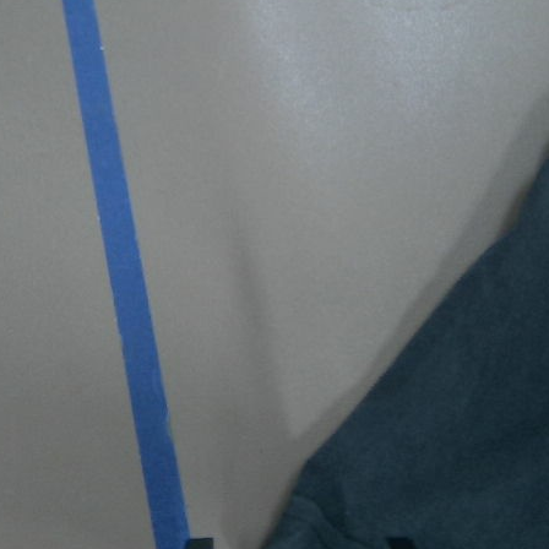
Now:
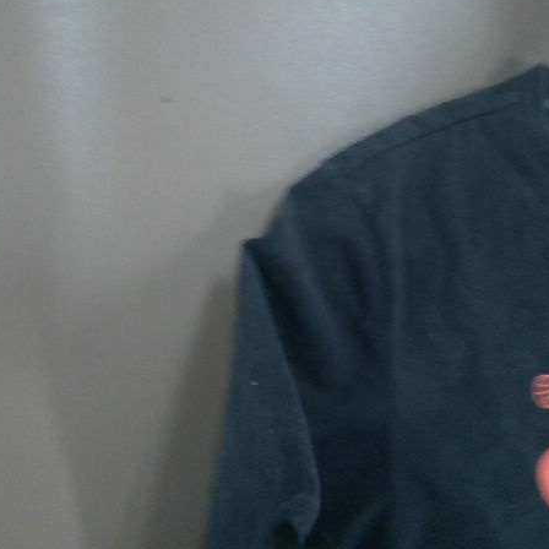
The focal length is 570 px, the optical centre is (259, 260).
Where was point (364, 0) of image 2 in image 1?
out of view
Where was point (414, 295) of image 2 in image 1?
out of view
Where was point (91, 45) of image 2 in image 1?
out of view
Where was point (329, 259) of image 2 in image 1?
out of view
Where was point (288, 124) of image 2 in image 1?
out of view
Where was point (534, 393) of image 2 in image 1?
out of view
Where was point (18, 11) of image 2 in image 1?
out of view
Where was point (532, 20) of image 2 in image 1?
out of view
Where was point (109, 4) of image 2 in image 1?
out of view
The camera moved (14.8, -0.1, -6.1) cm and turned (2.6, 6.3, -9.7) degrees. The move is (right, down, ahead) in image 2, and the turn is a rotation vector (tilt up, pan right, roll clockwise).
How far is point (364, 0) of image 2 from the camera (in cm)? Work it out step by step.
Same point in image 1: out of view, so can't triangulate
Estimated depth ≈ 31.9 cm
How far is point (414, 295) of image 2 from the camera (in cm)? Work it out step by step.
Same point in image 1: out of view, so can't triangulate
Estimated depth ≈ 29.0 cm
